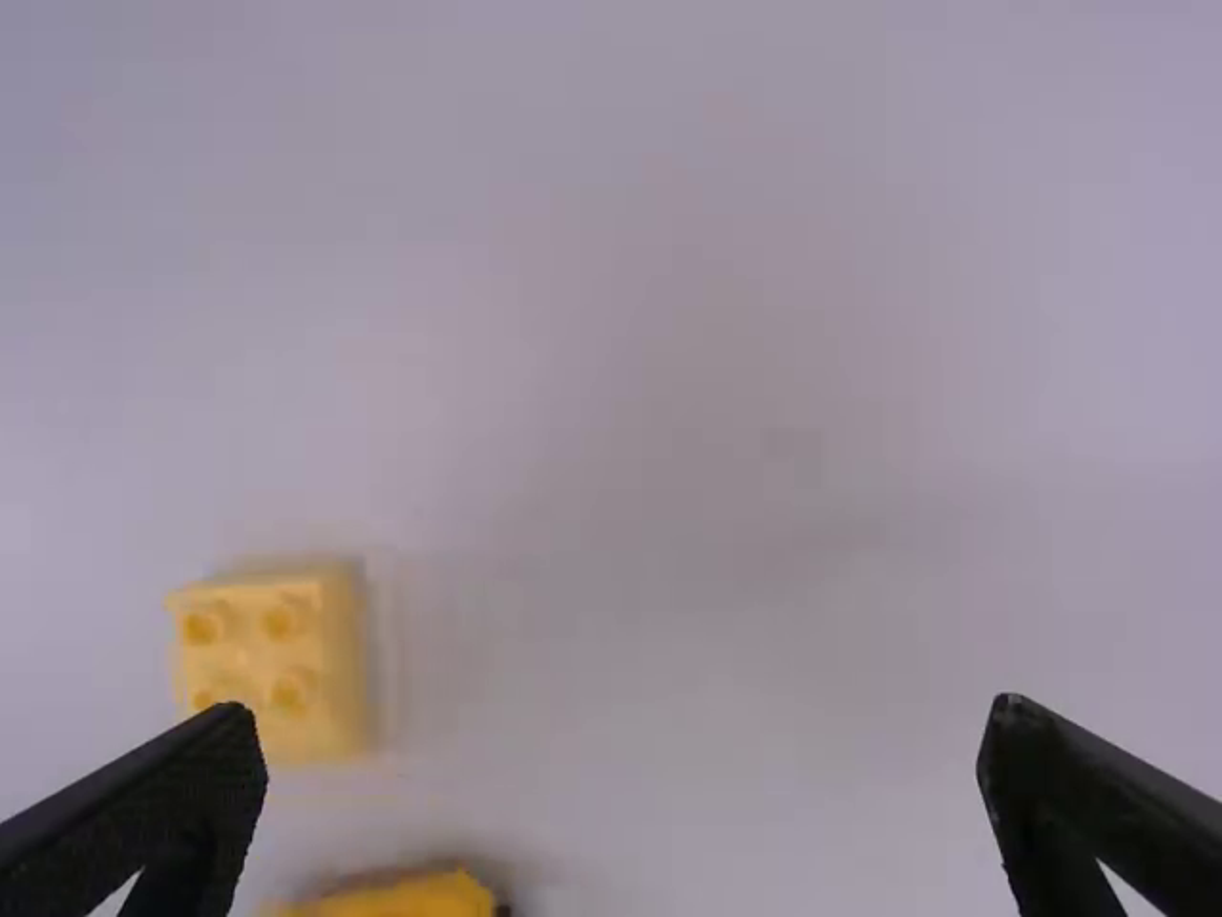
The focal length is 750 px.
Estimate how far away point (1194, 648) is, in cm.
18.1
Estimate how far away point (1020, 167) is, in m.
0.17
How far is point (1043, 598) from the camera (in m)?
0.18
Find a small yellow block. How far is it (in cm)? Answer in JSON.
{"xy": [270, 640], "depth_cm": 15.7}
